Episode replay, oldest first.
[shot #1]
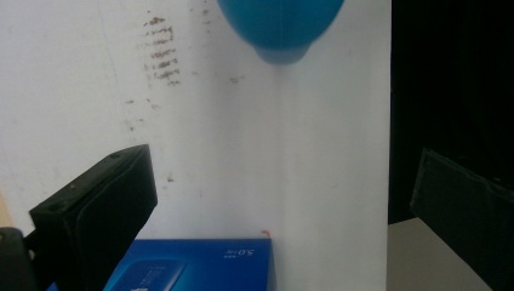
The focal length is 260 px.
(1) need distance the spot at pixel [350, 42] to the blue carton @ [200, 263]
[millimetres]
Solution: 287 millimetres
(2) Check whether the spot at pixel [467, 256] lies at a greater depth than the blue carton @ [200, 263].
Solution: no
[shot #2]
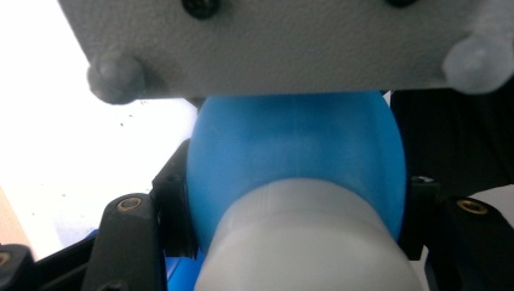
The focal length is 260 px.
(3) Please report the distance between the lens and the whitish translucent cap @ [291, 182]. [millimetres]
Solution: 63 millimetres
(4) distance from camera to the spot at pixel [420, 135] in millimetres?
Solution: 373 millimetres
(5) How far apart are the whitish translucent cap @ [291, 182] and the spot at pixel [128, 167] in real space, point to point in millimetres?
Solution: 313 millimetres
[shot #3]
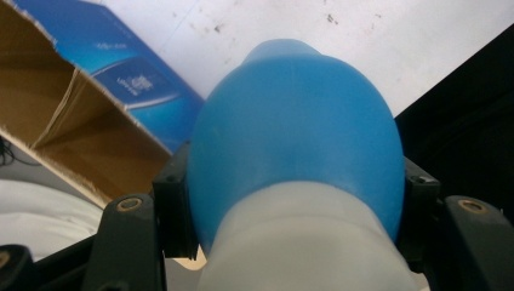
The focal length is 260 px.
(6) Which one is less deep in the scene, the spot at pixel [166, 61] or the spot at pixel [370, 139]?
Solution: the spot at pixel [370, 139]
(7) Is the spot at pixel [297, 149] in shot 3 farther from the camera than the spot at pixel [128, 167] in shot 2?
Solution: no
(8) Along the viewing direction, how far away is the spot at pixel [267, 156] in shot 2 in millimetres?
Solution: 66 millimetres
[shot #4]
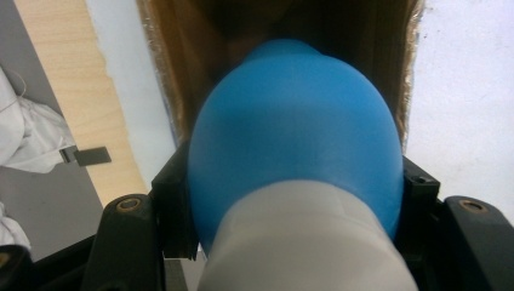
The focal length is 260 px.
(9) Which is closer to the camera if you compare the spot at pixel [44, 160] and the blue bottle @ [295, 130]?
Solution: the blue bottle @ [295, 130]
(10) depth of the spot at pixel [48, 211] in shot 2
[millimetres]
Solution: 370 millimetres
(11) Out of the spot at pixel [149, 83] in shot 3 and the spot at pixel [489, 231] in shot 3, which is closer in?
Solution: the spot at pixel [489, 231] in shot 3
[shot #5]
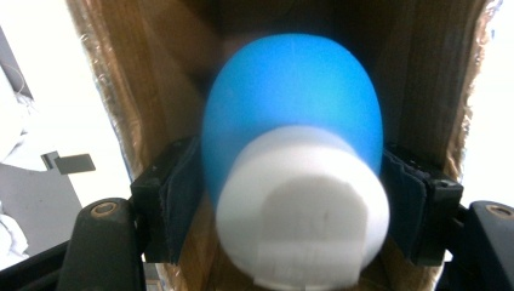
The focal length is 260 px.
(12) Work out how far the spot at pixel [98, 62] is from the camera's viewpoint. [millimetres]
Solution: 70 millimetres
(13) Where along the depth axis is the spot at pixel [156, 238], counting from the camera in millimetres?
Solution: 68 millimetres
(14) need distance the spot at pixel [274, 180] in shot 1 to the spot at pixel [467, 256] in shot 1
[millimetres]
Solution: 242 millimetres
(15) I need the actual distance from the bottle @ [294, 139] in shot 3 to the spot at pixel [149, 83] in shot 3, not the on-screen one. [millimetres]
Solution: 262 millimetres
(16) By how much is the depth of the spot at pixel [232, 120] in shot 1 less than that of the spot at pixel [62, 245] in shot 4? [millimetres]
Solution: 954 millimetres
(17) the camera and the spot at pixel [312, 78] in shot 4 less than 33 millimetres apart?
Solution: no
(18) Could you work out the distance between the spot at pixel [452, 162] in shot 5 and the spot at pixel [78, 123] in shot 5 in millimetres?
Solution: 320 millimetres
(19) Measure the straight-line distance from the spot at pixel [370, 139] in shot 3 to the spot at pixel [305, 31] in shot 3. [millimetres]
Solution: 303 millimetres
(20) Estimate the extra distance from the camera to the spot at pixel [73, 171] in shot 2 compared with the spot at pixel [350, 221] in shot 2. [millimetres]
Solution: 287 millimetres
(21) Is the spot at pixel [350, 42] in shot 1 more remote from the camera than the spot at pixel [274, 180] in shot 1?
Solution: no
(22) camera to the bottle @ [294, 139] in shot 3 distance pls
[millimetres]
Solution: 69 millimetres
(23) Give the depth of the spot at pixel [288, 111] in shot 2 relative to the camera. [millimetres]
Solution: 67 millimetres
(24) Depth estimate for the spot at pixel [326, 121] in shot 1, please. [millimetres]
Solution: 288 millimetres
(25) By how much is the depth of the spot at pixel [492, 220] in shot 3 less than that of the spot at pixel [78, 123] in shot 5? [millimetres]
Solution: 211 millimetres
